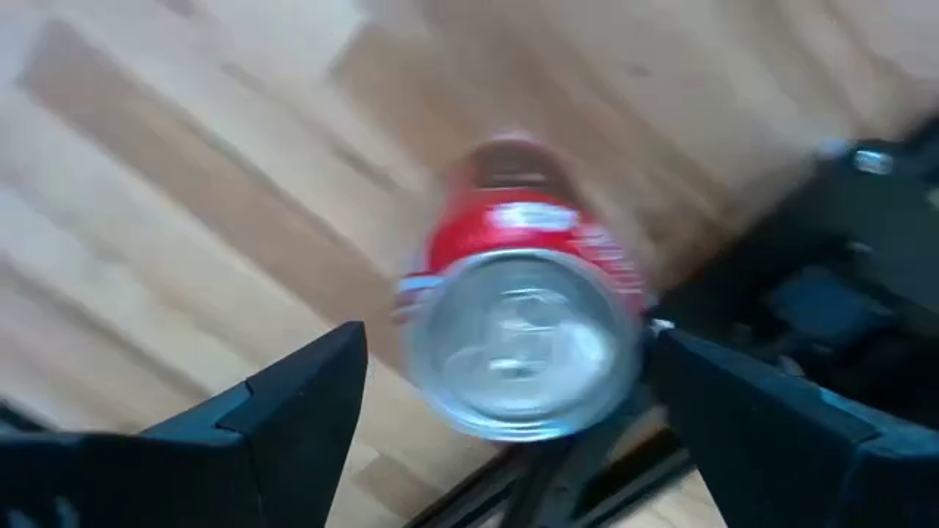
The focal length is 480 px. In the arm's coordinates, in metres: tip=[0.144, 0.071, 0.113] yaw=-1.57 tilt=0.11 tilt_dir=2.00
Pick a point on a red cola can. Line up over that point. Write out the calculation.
Red cola can: at (520, 302)
Where the gripper would land: (525, 344)
Gap right in the image ≈ -0.002 m
Gap up in the image ≈ 0.010 m
Image right, in the arm's axes = (cos(yaw), sin(yaw)) = (cos(-1.57), sin(-1.57)) = (0.001, -1.000)
Image up, in the arm's axes = (-sin(yaw), cos(yaw)) = (1.000, 0.001)
Move = gap right × image right + gap up × image up = -0.002 × (0.001, -1.000) + 0.010 × (1.000, 0.001) = (0.010, 0.002) m
Goal = tip + move = (0.144, 0.071) + (0.010, 0.002) = (0.154, 0.073) m
Distance to move = √(0.010² + 0.002²) = 0.010 m
Lined up before the move (within 0.02 m)? 0.010 < 0.02, so yes
